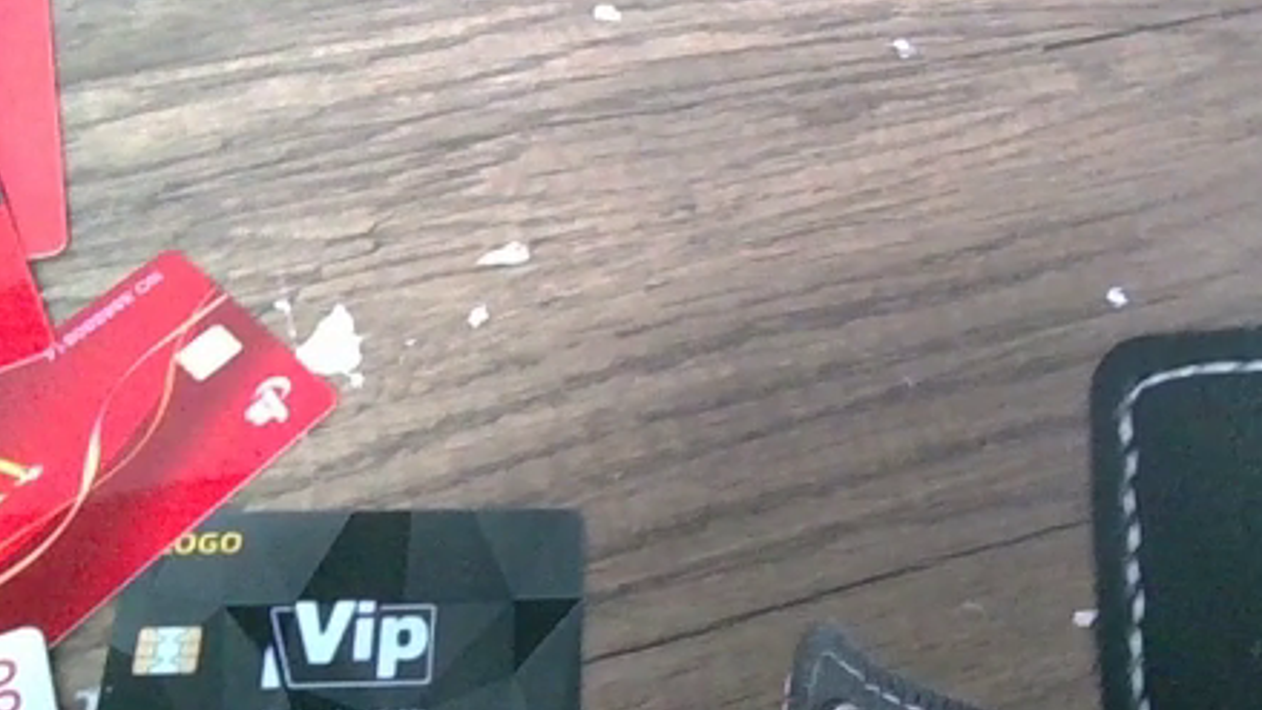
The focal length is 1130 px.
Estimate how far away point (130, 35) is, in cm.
26.2
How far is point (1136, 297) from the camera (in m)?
0.268
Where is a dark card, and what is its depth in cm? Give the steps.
Position in the image: (303, 651)
Edge pixels: (106, 659), (577, 654)
Size in the image = √((577 − 106)² + (659 − 654)²) = 471 px
Physical size ≈ 8.5 cm
Distance = focal length × physical size ÷ size in the image = 1130 × 8.5 ÷ 471 = 20.4 cm
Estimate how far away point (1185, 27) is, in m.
0.309
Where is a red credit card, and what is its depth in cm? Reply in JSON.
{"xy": [15, 513], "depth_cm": 21.1}
